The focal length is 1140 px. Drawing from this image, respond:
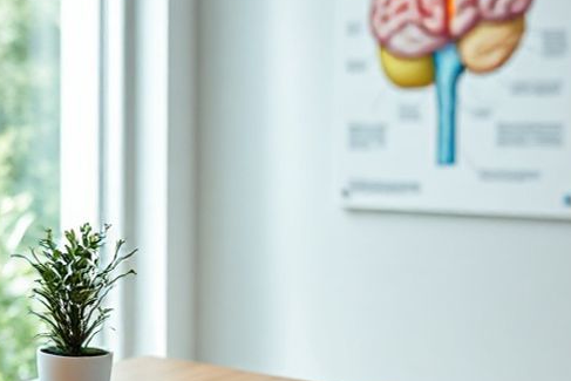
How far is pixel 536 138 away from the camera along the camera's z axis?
3227 mm

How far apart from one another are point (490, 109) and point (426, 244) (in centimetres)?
43

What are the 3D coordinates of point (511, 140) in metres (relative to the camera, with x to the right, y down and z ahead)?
(0.62, -0.14, 3.26)

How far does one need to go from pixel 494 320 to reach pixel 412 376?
31 cm

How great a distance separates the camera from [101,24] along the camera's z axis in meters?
3.70

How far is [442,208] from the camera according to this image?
336 centimetres

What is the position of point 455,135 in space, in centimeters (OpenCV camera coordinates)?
(48, -16, 333)

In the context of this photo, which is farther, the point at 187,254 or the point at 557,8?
the point at 187,254

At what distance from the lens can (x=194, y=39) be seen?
3.83 meters

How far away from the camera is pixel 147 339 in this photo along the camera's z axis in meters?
3.75

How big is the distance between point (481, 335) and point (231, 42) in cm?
124

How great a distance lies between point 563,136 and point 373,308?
30.1 inches

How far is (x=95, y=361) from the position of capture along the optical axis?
139 cm

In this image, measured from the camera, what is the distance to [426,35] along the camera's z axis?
337cm

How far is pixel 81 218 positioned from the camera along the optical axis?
144 inches

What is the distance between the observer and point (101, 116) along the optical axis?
12.2 feet

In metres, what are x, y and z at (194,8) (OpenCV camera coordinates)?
(-0.31, -0.61, 3.82)

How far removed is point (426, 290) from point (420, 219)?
0.68 ft

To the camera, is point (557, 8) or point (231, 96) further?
point (231, 96)

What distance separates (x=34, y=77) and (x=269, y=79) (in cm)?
76
